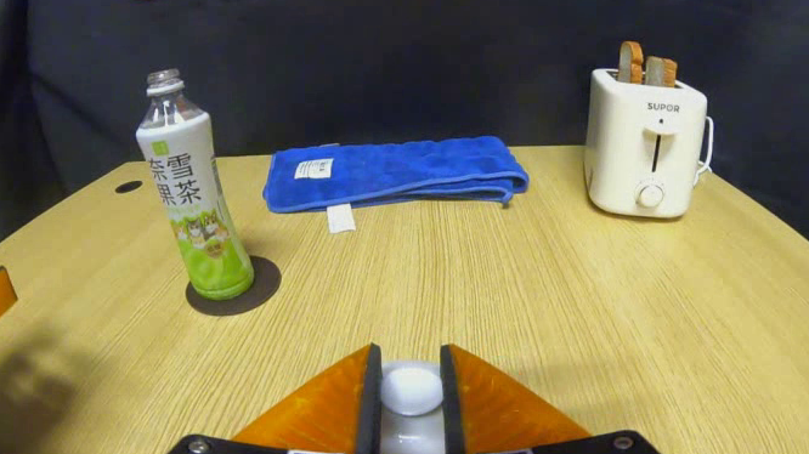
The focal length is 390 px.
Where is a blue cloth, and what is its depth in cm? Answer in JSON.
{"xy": [464, 166], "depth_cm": 53.6}
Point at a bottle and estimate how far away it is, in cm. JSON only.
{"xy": [177, 126], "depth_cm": 23.8}
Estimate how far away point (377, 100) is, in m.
0.634
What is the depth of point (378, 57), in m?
0.594
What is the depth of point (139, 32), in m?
0.562
